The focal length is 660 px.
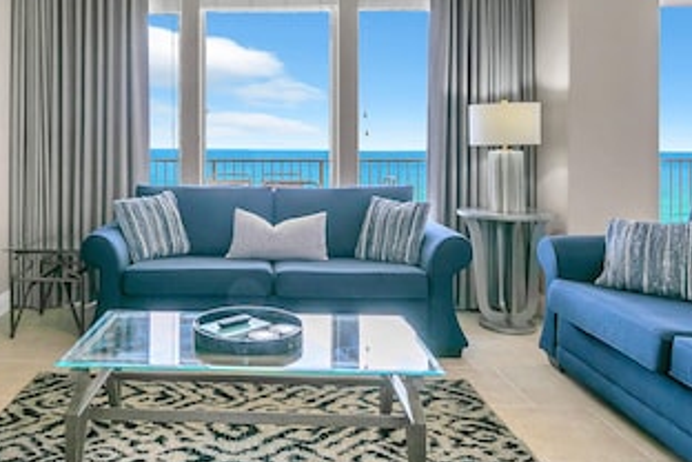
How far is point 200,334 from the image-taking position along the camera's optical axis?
238cm

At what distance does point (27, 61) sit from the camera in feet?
14.5

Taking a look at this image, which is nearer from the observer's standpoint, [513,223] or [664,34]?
[513,223]

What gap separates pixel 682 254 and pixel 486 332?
4.59 feet

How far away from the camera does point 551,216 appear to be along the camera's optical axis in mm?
4378

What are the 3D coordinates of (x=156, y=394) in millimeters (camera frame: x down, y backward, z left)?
(744, -2981, 878)

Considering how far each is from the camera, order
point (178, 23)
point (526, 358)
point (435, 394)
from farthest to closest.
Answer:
point (178, 23) → point (526, 358) → point (435, 394)

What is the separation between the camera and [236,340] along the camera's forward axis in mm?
2288

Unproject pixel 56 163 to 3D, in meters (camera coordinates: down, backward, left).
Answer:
(-0.49, -4.49, 2.08)

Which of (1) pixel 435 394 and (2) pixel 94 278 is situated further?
(2) pixel 94 278

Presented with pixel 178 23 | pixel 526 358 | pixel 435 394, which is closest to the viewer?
pixel 435 394

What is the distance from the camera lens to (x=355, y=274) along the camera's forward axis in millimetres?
3713

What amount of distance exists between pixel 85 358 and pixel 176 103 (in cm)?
301

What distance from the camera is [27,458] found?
2286 mm

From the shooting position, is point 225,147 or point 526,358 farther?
point 225,147

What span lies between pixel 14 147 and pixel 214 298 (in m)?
2.06

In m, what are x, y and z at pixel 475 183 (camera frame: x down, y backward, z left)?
(-0.35, -4.90, -0.89)

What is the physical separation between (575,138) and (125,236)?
2854mm

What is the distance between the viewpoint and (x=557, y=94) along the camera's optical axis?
4505 mm

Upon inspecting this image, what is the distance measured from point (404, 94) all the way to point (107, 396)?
10.6 ft

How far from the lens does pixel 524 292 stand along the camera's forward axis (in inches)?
176

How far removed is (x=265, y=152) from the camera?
539 centimetres

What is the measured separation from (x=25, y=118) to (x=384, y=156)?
2.63 metres
